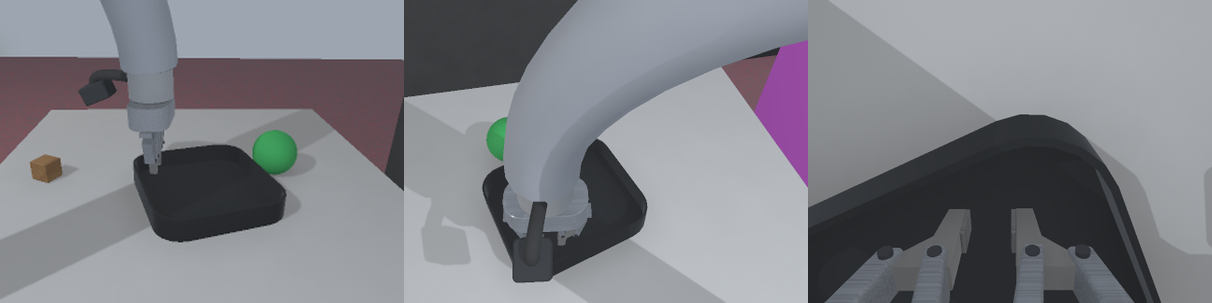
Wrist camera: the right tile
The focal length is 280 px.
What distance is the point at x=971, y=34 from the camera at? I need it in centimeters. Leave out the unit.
10.9
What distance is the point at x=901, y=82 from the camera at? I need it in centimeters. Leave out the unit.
11.6
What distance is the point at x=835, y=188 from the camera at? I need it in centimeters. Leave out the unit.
13.6
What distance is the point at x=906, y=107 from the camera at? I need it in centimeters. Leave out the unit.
12.0
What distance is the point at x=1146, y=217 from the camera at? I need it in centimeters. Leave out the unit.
14.4
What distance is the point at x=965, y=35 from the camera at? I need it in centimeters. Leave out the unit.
10.9
